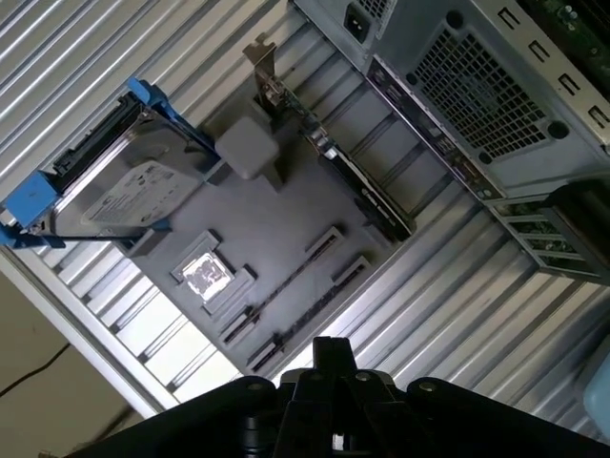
- nearest to cam (the drive at pixel [124, 197]|the worktop at pixel [86, 56]): the drive
- the ram at pixel [284, 283] observed depth: 35.0 cm
- the worktop at pixel [86, 56] / the grey holder at pixel [276, 215] distance: 23.5 cm
